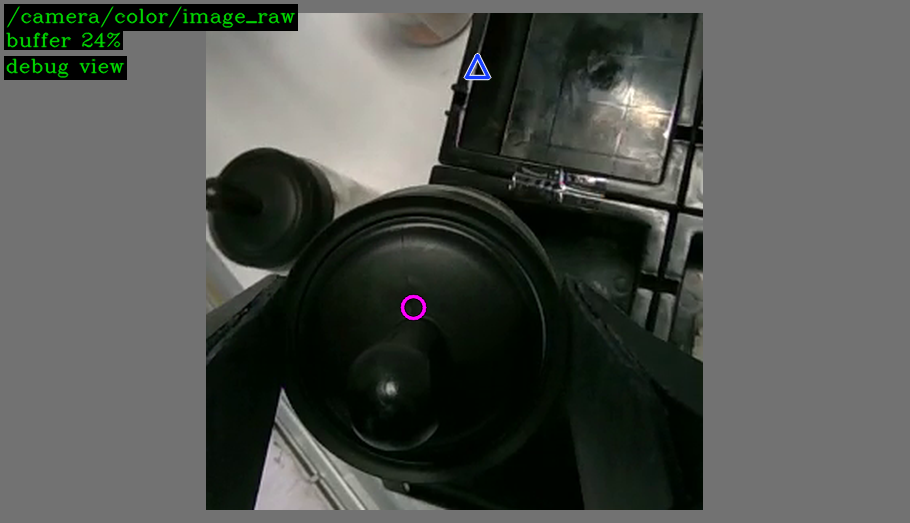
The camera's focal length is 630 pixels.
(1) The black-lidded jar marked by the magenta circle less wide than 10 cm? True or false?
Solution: true
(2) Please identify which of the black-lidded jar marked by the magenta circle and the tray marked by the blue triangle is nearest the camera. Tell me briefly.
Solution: The black-lidded jar is nearer the lens.
